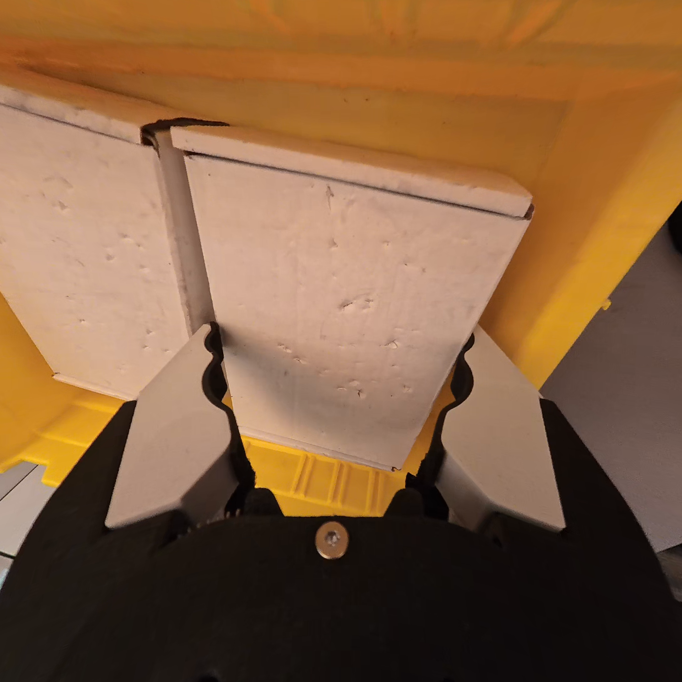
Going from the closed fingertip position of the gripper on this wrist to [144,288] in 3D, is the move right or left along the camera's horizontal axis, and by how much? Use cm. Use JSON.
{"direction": "left", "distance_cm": 8.4}

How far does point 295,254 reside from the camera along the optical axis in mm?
100

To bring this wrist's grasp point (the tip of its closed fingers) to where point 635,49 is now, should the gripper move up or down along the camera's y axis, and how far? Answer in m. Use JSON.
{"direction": "up", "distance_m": 0.044}

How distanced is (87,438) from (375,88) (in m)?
0.260

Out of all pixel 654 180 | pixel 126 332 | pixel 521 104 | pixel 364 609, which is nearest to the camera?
pixel 364 609

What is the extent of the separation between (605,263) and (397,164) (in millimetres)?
70

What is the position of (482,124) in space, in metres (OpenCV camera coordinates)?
(0.053, -0.082, 0.108)

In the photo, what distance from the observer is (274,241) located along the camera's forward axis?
9.9 cm

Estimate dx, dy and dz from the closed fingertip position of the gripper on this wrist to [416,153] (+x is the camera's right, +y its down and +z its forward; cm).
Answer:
(3.2, -6.2, -3.6)

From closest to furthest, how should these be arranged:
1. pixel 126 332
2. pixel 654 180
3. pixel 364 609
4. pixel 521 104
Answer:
pixel 364 609
pixel 654 180
pixel 521 104
pixel 126 332

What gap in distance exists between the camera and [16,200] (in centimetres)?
10.9

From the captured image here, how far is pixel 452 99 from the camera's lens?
4.13 inches

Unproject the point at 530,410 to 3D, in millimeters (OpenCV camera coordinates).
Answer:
(53, 19, 80)

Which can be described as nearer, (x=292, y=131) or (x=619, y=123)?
(x=619, y=123)

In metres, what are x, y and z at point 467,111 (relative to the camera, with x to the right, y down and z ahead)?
(0.047, -0.086, 0.106)

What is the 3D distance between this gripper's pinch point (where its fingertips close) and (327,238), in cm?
6.1

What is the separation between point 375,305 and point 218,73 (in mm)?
106

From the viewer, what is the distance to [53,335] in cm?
15.5

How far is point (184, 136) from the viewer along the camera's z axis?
83 millimetres

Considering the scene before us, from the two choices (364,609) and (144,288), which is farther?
(144,288)

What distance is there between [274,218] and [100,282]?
9.0 cm

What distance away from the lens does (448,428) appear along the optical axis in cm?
7.5

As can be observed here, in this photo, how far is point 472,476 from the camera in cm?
6.3

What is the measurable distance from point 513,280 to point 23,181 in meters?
0.191

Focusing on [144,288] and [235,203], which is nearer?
[235,203]

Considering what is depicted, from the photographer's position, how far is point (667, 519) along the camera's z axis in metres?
0.236
